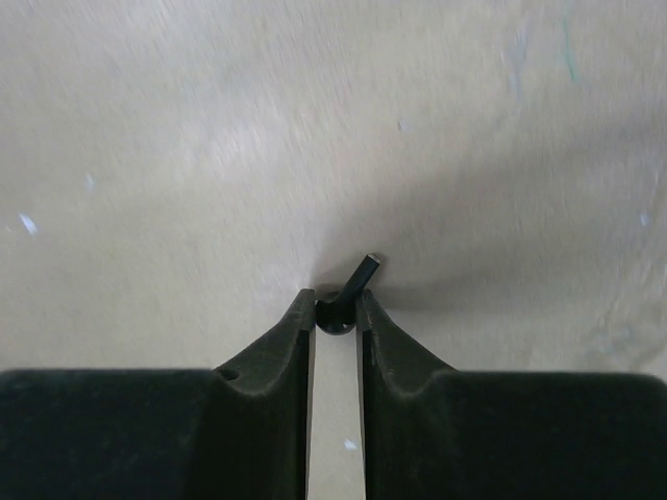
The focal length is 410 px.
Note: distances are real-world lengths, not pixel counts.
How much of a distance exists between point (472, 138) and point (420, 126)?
0.016 m

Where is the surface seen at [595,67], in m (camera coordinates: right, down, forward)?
(0.071, -0.052, 0.112)

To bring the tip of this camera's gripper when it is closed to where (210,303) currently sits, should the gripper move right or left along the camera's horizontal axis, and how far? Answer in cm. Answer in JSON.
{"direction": "left", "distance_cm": 5.2}

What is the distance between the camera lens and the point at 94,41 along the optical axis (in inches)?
5.16

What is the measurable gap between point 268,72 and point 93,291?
11.9cm

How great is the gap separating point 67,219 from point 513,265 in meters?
0.169

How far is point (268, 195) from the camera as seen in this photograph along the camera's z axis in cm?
14.3

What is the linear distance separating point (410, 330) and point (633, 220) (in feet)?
0.267

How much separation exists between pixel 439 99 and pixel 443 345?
0.288 feet

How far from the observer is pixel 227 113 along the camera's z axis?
0.133 meters

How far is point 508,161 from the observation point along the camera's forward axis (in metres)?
0.125

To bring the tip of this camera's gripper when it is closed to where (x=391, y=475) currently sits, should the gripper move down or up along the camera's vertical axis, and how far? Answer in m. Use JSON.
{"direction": "down", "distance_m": 0.019}

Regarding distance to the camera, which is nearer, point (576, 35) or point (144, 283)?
point (576, 35)

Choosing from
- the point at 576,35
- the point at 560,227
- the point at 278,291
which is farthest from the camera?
the point at 278,291

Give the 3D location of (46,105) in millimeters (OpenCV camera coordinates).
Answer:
(-104, -53, 143)

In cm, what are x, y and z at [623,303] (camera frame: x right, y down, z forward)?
(9.6, 1.6, 13.7)

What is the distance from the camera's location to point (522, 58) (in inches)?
4.48

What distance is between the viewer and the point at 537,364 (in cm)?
15.1

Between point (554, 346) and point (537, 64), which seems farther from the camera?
point (554, 346)

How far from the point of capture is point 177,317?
0.559 ft

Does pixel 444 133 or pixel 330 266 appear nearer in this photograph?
pixel 444 133

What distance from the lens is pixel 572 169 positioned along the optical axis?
12.3cm

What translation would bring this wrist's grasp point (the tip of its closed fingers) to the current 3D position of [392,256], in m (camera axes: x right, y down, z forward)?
(0.019, -0.015, -0.006)

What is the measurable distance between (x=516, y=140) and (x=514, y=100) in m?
0.011

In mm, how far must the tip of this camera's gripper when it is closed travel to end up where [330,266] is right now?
12

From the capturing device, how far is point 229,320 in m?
0.167

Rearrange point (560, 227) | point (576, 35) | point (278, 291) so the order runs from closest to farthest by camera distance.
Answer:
point (576, 35) → point (560, 227) → point (278, 291)
